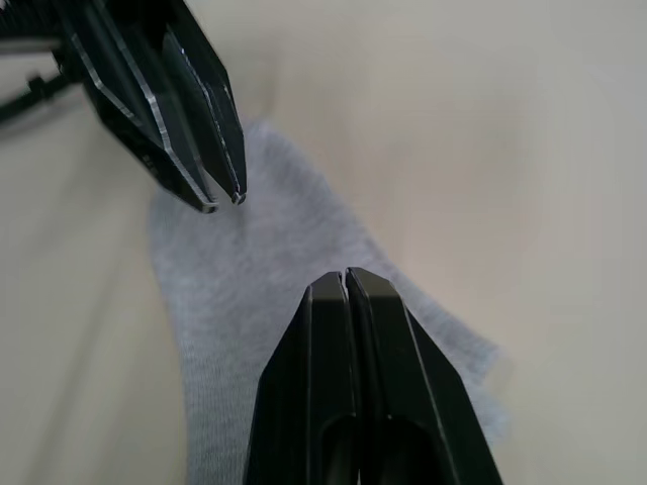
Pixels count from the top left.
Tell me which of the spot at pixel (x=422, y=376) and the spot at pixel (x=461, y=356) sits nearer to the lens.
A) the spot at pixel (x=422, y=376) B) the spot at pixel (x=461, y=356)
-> A) the spot at pixel (x=422, y=376)
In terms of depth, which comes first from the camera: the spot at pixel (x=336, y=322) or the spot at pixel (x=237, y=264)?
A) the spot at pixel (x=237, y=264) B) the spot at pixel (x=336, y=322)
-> B) the spot at pixel (x=336, y=322)
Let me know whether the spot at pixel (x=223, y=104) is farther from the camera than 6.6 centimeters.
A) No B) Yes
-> B) Yes
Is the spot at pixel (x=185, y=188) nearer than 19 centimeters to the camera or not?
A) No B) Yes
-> B) Yes
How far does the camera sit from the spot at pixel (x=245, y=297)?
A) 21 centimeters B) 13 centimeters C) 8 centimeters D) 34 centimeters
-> B) 13 centimeters
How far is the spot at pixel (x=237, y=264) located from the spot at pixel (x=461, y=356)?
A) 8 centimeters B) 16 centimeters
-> A) 8 centimeters
